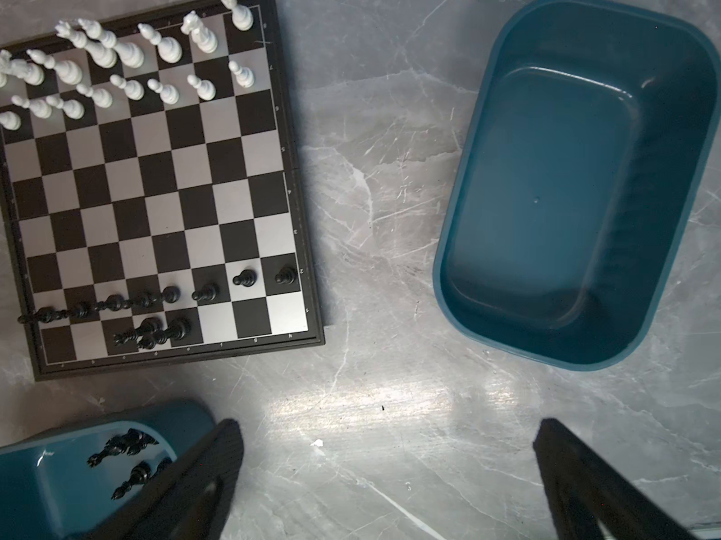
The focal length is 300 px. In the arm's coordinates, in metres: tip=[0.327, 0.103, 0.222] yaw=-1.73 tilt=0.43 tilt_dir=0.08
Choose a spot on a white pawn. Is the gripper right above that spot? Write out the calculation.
White pawn: pixel (168, 92)
Going straight down, the gripper lands at: (407, 303)
Offset right in the picture: about -0.221 m
Offset up in the picture: about 0.187 m
Picture right, in the arm's axes = (cos(yaw), sin(yaw)) = (cos(-1.73), sin(-1.73)) = (-0.159, -0.987)
Picture up, in the arm's axes = (-sin(yaw), cos(yaw)) = (0.987, -0.159)
Move = offset right * picture right + offset up * picture up = -0.221 * (-0.159, -0.987) + 0.187 * (0.987, -0.159) = (0.220, 0.188) m
Goal = tip + move = (0.327, 0.103) + (0.220, 0.188) = (0.547, 0.291) m
Length of the move = sqrt(0.220^2 + 0.188^2) = 0.289 m
Lined up (within 0.02 m)? 0.289 >= 0.02, so no
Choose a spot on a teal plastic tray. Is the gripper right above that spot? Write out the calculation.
Teal plastic tray: pixel (600, 102)
Going straight down, the gripper lands at: (407, 303)
Offset right in the picture: about 0.175 m
Offset up in the picture: about 0.176 m
Picture right, in the arm's axes = (cos(yaw), sin(yaw)) = (cos(-1.73), sin(-1.73)) = (-0.159, -0.987)
Picture up, in the arm's axes = (-sin(yaw), cos(yaw)) = (0.987, -0.159)
Move = offset right * picture right + offset up * picture up = 0.175 * (-0.159, -0.987) + 0.176 * (0.987, -0.159) = (0.146, -0.201) m
Goal = tip + move = (0.327, 0.103) + (0.146, -0.201) = (0.473, -0.098) m
Length of the move = sqrt(0.146^2 + (-0.201)^2) = 0.248 m
Lined up (within 0.02 m)? 0.248 >= 0.02, so no
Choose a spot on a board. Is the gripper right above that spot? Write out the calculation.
Board: pixel (150, 195)
Going straight down, the gripper lands at: (407, 303)
Offset right in the picture: about -0.251 m
Offset up in the picture: about 0.099 m
Picture right, in the arm's axes = (cos(yaw), sin(yaw)) = (cos(-1.73), sin(-1.73)) = (-0.159, -0.987)
Picture up, in the arm's axes = (-sin(yaw), cos(yaw)) = (0.987, -0.159)
Move = offset right * picture right + offset up * picture up = -0.251 * (-0.159, -0.987) + 0.099 * (0.987, -0.159) = (0.138, 0.232) m
Goal = tip + move = (0.327, 0.103) + (0.138, 0.232) = (0.465, 0.335) m
Length of the move = sqrt(0.138^2 + 0.232^2) = 0.270 m
Lined up (within 0.02 m)? 0.270 >= 0.02, so no
